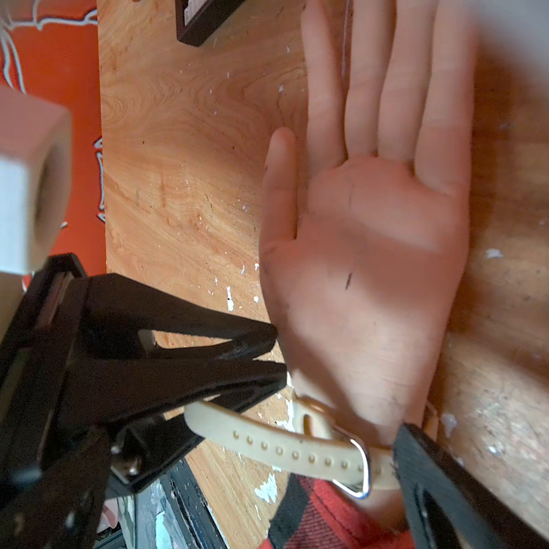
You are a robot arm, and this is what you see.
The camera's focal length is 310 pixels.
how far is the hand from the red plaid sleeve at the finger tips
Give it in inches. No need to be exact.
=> 2 inches
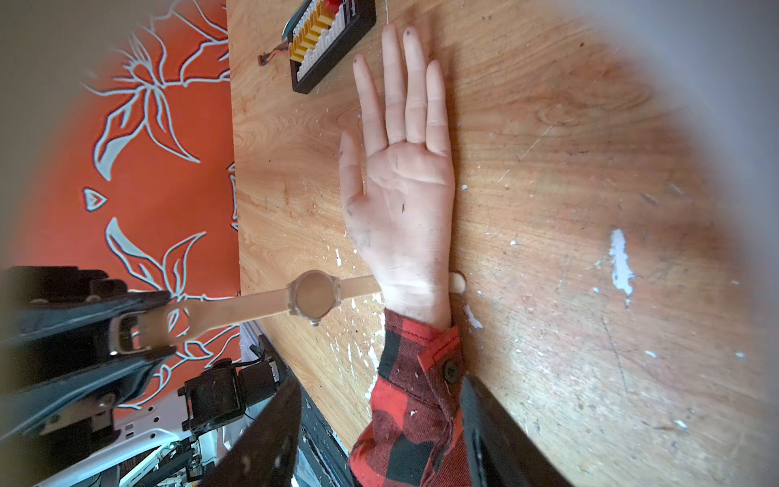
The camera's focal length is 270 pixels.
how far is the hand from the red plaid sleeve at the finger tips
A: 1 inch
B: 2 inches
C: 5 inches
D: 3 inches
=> C
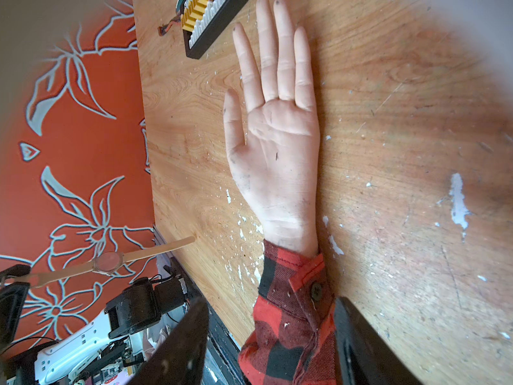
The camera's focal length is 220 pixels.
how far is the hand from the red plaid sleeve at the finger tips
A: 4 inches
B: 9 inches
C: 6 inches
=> A
